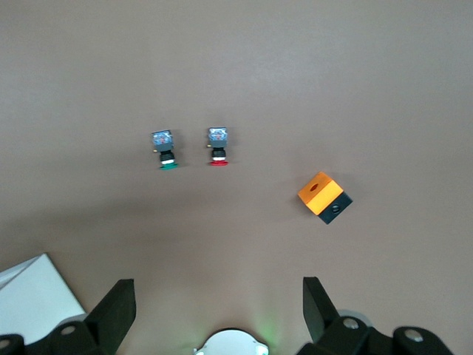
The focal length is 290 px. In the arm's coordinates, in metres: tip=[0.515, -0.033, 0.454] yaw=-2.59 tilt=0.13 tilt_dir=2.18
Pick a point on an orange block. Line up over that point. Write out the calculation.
Orange block: at (322, 190)
Where the gripper would land: (228, 153)
Offset right in the image ≈ 0.182 m
Offset up in the image ≈ -0.064 m
Image right, in the arm's axes = (cos(yaw), sin(yaw)) = (cos(-2.59), sin(-2.59)) = (-0.852, -0.524)
Image up, in the arm's axes = (-sin(yaw), cos(yaw)) = (0.524, -0.852)
Move = offset right · image right + offset up · image up = 0.182 · (-0.852, -0.524) + (-0.064) · (0.524, -0.852) = (-0.189, -0.041) m
Goal = tip + move = (0.515, -0.033) + (-0.189, -0.041) = (0.326, -0.074) m
Distance to move = √((-0.189)² + (-0.041)²) = 0.193 m
Lined up before moving (within 0.02 m)? 0.193 ≥ 0.02, so no
